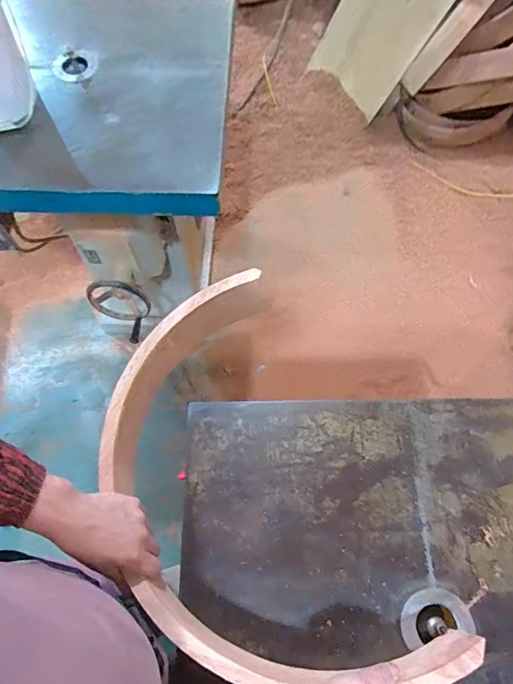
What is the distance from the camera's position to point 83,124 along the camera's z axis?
38.45 inches

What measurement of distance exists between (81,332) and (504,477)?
4.859 ft

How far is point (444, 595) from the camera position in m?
0.460

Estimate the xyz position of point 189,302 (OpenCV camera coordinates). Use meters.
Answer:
(-0.096, -0.042, 0.614)

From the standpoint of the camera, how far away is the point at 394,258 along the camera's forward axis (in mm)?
1861

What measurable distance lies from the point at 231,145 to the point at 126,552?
6.256 ft

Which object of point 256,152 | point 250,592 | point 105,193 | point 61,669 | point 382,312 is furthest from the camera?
point 256,152

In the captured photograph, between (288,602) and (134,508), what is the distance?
0.777ft

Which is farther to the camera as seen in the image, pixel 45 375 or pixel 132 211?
pixel 45 375

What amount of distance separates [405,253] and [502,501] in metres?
1.496

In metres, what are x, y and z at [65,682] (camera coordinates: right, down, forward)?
(-0.127, 0.226, 0.221)

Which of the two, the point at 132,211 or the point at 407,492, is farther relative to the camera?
the point at 132,211

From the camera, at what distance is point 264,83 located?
2.104 metres

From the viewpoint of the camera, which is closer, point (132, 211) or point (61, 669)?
point (61, 669)

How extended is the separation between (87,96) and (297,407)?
788 mm

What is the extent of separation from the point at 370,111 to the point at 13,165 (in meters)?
1.683

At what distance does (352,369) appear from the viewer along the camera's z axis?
1544mm

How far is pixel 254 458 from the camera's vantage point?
1.852 ft

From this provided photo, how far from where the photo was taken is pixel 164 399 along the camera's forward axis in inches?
58.79

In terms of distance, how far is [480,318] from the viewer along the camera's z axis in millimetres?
1669

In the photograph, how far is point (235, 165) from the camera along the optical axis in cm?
200.8

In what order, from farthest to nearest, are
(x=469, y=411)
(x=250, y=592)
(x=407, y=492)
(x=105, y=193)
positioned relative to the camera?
1. (x=105, y=193)
2. (x=469, y=411)
3. (x=407, y=492)
4. (x=250, y=592)

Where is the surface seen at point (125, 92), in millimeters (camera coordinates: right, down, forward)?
(-271, -484, 998)
